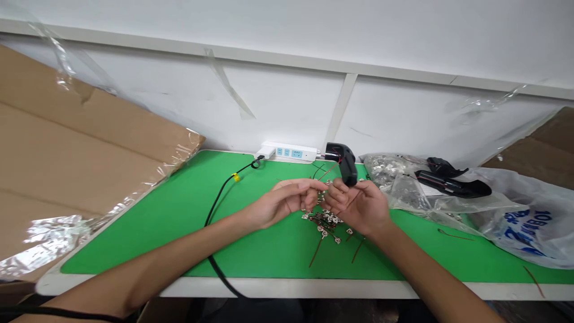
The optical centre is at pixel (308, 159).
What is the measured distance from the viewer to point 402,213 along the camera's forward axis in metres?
0.346

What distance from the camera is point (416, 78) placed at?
1.012 feet

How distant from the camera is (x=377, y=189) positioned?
23.5cm

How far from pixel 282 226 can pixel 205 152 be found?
1.262 feet

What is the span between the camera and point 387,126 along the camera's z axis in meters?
0.438

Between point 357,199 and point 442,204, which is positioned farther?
point 442,204

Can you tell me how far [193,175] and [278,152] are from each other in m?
0.236

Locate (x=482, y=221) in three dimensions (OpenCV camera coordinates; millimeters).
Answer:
(424, 199, 345)

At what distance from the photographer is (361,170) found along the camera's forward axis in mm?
473

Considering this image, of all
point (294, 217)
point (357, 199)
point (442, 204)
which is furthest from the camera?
point (442, 204)

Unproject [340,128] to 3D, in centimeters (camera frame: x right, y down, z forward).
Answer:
(9.3, -12.7, 42.7)

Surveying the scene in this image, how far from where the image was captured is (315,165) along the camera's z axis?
46.7 cm

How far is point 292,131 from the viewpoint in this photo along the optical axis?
1.448 ft

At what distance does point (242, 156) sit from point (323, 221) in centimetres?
34.5

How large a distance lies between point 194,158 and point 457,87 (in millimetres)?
724

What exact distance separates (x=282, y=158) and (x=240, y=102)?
23.9 cm

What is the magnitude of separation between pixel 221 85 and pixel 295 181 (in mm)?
344

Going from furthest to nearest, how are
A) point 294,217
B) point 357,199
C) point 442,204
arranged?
point 442,204 > point 294,217 > point 357,199

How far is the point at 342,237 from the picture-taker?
284 mm

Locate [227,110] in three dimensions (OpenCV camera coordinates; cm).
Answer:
(-22.3, -18.1, 38.5)

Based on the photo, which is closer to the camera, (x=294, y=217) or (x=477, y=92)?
(x=294, y=217)

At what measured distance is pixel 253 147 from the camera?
501mm
